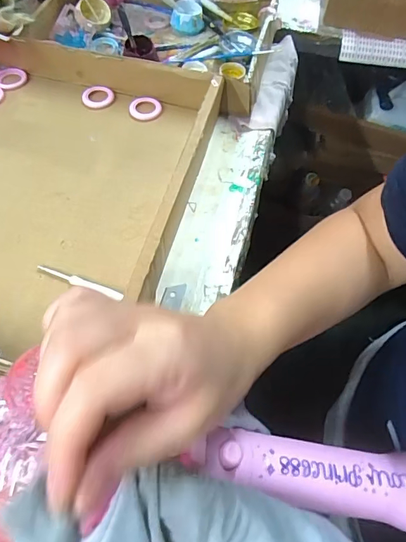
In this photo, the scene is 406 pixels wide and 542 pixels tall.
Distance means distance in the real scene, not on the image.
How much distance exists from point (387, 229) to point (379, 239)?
0.01 metres

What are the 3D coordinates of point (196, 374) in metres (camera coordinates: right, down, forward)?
(-0.003, 0.044, 0.192)

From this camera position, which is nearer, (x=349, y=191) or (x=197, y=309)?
(x=197, y=309)

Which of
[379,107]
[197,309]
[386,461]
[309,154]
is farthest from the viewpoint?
[309,154]

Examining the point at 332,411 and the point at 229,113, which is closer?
the point at 332,411

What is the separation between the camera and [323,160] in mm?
869

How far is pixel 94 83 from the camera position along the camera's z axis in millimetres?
468

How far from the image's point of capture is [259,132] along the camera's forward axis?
456mm

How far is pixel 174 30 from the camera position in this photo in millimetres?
524

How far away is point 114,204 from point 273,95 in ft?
0.82

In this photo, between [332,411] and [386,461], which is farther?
[332,411]

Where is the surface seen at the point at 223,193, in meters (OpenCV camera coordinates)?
(0.022, -0.083, 0.419)

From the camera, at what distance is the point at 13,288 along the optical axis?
14.21 inches

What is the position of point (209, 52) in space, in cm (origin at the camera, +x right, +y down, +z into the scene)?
(0.8, -29.0, 50.1)

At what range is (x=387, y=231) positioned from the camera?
30.8cm

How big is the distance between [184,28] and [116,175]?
25.9cm

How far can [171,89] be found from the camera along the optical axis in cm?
45.0

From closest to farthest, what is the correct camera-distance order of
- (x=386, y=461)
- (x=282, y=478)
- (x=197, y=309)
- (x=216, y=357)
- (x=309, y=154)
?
(x=216, y=357), (x=282, y=478), (x=386, y=461), (x=197, y=309), (x=309, y=154)

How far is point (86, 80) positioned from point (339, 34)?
37.0cm

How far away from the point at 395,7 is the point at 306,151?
380mm

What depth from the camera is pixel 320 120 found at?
2.564 feet

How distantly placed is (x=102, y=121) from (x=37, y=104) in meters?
0.08

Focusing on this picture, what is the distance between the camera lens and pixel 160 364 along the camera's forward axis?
177 mm
